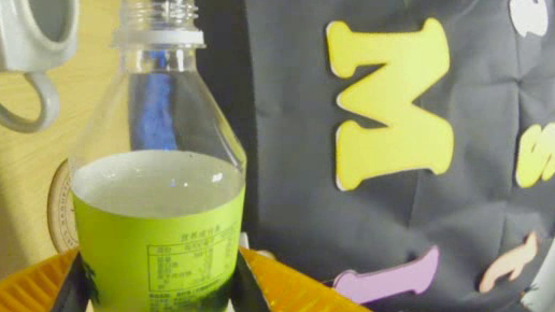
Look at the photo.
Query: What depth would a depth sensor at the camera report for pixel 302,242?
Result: about 28.3 inches
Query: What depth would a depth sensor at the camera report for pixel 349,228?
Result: about 29.1 inches
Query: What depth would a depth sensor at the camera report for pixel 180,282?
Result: about 4.1 inches
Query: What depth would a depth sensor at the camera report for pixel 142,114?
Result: about 3.8 inches
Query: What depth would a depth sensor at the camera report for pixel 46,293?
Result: about 3.4 inches
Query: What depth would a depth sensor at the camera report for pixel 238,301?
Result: about 5.0 inches
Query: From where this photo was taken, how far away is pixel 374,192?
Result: about 29.2 inches
